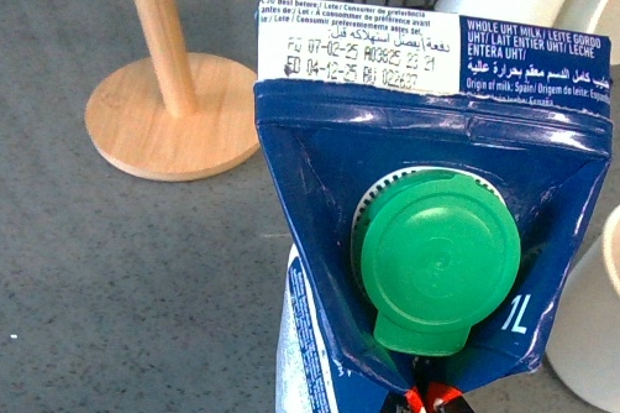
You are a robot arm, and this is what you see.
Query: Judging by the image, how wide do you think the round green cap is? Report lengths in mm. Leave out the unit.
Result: 30
